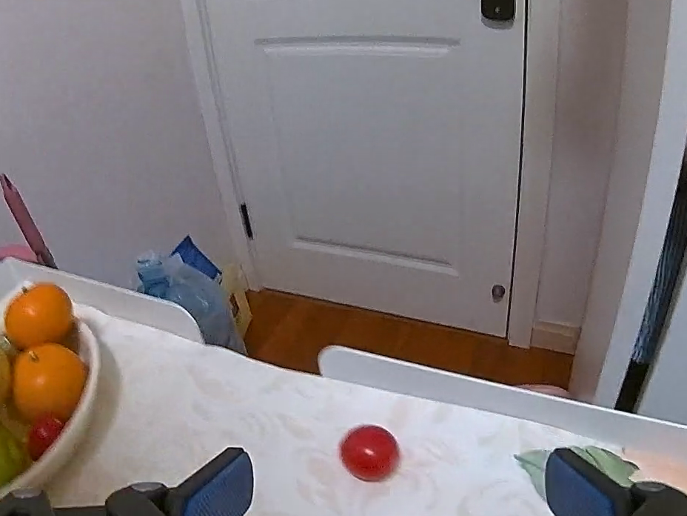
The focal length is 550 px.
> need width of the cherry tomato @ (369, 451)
0.033 metres
